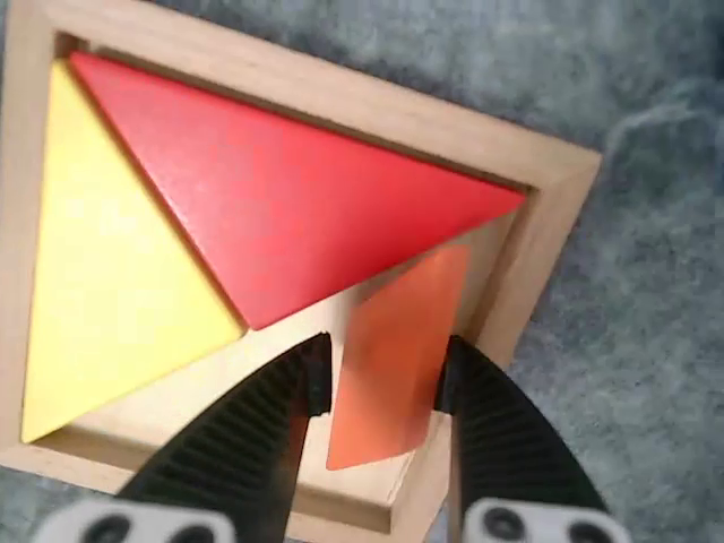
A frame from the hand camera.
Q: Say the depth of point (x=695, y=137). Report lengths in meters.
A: Roughly 0.118m
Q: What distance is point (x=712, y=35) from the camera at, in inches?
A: Roughly 4.4in
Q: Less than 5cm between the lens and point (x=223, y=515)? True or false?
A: False
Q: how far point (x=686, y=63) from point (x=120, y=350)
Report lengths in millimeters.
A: Roughly 152mm
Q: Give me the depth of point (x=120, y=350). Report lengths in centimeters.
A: Roughly 13.5cm
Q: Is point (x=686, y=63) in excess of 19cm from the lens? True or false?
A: False
